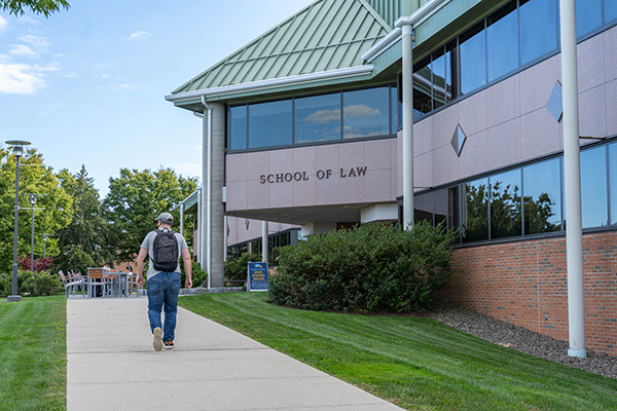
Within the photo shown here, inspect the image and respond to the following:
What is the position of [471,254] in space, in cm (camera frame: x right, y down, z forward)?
(400, 120, 1628)

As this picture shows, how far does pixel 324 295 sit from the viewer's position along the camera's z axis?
16344mm

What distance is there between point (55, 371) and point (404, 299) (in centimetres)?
1031

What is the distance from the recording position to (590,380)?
9625mm

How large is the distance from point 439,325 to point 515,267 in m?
2.10

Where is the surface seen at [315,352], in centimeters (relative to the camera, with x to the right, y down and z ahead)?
(8, 183, 822)

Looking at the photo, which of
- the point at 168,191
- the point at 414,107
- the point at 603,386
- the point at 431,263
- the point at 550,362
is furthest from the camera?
the point at 168,191

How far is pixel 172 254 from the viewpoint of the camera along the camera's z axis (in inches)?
336

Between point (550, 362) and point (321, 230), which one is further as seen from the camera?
point (321, 230)

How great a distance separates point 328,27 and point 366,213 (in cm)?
718

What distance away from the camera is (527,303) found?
14.2m

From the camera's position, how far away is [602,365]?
444 inches

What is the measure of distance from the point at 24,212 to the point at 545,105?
30667 mm

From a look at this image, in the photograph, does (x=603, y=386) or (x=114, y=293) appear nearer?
(x=603, y=386)

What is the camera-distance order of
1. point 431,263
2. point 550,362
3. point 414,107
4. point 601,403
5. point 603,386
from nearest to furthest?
point 601,403, point 603,386, point 550,362, point 431,263, point 414,107

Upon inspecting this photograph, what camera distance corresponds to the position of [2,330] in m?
10.6

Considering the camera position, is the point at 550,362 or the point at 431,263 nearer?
the point at 550,362

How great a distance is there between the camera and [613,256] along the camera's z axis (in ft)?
39.1

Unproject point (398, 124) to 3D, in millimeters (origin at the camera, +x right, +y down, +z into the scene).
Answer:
(2870, -2575, 21141)

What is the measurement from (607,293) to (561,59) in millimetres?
4349

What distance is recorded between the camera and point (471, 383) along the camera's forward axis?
671 cm

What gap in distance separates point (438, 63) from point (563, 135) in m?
6.34

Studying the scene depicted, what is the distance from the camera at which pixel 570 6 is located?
1202cm
